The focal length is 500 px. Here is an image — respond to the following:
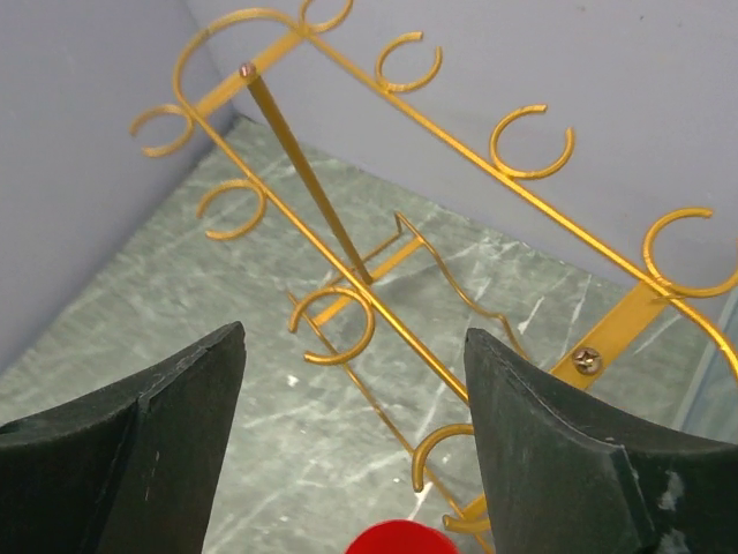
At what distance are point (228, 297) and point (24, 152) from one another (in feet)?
0.895

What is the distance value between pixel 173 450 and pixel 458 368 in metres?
0.444

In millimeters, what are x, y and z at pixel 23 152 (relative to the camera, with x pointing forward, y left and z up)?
(548, 382, 137)

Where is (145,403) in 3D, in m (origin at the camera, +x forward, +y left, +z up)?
(0.088, 0.039, -0.022)

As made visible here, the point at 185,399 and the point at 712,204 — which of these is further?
the point at 712,204

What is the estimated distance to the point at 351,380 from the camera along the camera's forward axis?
0.534 m

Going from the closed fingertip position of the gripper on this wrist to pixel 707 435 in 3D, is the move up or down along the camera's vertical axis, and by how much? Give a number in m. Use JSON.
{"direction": "down", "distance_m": 0.085}

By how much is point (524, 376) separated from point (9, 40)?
0.608 meters

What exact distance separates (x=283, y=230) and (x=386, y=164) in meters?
0.156

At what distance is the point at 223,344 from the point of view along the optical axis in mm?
130

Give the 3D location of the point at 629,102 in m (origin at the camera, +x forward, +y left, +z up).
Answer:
(0.357, -0.187, 0.126)

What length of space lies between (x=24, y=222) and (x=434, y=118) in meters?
0.485

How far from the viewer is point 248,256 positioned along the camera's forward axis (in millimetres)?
634

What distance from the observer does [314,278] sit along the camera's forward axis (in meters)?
0.600

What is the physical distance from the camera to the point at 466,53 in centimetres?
41.5

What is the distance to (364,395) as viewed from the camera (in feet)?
1.716

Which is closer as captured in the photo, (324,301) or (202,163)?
(324,301)

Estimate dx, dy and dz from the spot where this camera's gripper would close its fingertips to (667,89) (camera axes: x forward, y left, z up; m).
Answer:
(0.182, -0.205, 0.144)

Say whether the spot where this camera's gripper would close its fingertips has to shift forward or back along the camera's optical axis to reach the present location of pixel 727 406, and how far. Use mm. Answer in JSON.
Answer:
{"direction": "forward", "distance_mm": 170}

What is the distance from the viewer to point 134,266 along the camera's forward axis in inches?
26.04

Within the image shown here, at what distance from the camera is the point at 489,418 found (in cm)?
11.6

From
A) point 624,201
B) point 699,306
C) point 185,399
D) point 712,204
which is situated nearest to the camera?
point 185,399

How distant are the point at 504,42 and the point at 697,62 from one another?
0.134 meters

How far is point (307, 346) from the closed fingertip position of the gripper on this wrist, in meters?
0.421

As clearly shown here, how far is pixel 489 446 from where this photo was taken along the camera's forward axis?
4.58 inches

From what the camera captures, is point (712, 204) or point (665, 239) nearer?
point (712, 204)

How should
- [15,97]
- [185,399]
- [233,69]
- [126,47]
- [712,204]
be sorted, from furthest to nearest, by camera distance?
1. [233,69]
2. [126,47]
3. [15,97]
4. [712,204]
5. [185,399]
